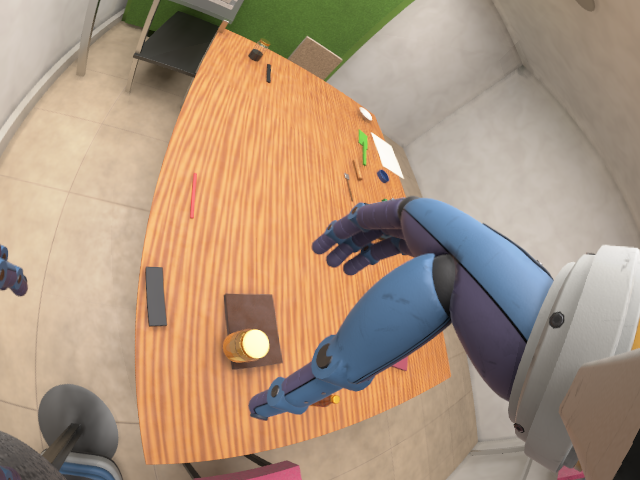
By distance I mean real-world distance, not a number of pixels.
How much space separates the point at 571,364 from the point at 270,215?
3.247 feet

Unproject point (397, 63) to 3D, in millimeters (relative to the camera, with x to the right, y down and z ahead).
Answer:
(1146, -2610, 3215)

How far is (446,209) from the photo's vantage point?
10.2cm

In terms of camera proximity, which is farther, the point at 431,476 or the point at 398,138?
the point at 398,138

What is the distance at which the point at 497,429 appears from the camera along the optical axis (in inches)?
97.80

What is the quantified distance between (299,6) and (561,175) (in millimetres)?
3921

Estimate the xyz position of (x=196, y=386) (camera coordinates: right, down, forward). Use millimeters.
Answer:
(-322, 382, 568)

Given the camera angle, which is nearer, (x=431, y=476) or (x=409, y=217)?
(x=409, y=217)

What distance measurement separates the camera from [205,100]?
1003mm

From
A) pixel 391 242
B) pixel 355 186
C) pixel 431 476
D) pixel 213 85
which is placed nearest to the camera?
pixel 391 242

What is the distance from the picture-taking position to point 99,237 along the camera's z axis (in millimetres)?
1111

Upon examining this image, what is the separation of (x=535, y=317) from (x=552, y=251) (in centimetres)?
393.2

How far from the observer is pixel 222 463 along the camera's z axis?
1.010m

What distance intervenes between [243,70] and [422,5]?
292.9 centimetres

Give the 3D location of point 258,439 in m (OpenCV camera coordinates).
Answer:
(-0.175, 0.567, 0.593)

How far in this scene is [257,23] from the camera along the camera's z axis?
83.68 inches

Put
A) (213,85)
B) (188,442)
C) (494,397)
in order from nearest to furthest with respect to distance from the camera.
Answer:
(188,442), (213,85), (494,397)

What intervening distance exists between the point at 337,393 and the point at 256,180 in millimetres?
857

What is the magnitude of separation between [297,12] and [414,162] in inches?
135.08

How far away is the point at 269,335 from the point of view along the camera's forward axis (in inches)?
29.65

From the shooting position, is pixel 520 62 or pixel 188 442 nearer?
pixel 188 442

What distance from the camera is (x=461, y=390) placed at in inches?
110.21

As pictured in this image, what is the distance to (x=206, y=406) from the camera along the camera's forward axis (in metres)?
0.557
